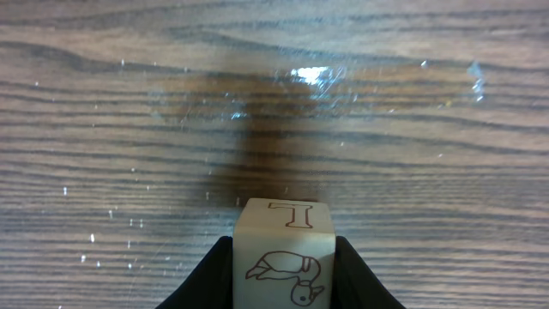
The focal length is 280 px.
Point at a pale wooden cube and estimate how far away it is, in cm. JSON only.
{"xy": [285, 234], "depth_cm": 8.1}
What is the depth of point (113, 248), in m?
0.12
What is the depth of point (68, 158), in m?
0.11
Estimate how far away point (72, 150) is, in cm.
11.2
